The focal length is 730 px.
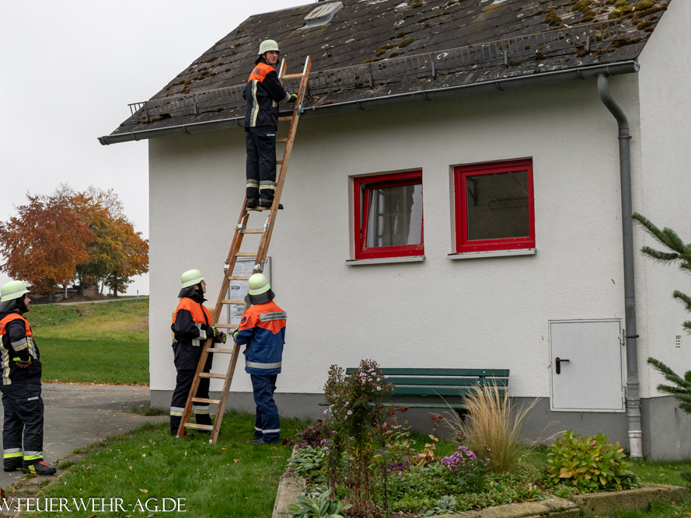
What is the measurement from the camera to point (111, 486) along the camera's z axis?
6353 millimetres

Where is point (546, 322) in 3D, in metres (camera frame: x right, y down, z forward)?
(2.27, 0.72, 8.24)

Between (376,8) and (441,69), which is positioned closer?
(441,69)

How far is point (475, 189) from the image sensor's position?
8855 millimetres

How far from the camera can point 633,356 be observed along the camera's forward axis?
7758mm

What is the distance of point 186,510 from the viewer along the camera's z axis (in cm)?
577

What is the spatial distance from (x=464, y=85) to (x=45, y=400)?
27.8 ft

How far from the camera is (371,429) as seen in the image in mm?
5562

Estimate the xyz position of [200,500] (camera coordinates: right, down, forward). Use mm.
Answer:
(-1176, 1966, 5952)

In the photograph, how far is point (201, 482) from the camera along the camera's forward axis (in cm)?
642

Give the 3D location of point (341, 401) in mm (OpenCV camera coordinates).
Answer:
(-29, 1081, 5527)

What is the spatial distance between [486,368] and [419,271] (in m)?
1.41

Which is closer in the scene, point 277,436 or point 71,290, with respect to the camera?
point 277,436

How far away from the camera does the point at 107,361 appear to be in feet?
68.2

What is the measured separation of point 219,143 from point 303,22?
3.19 meters

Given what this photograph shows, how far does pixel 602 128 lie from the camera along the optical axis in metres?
8.09

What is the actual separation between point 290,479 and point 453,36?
6.18 m

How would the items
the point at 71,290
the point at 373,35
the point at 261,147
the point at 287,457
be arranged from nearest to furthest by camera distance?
the point at 287,457, the point at 261,147, the point at 373,35, the point at 71,290

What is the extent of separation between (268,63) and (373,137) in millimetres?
1601

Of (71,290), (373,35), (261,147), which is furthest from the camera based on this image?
(71,290)

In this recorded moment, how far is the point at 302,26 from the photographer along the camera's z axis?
39.7 ft

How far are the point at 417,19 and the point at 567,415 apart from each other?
586 cm
